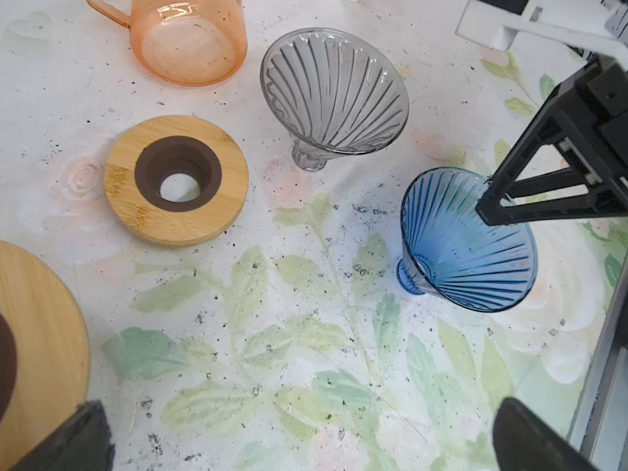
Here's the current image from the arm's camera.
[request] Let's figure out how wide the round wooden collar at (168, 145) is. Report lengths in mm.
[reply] 98 mm
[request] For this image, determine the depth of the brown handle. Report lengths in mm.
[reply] 326 mm
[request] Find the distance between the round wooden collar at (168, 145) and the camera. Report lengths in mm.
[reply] 293 mm
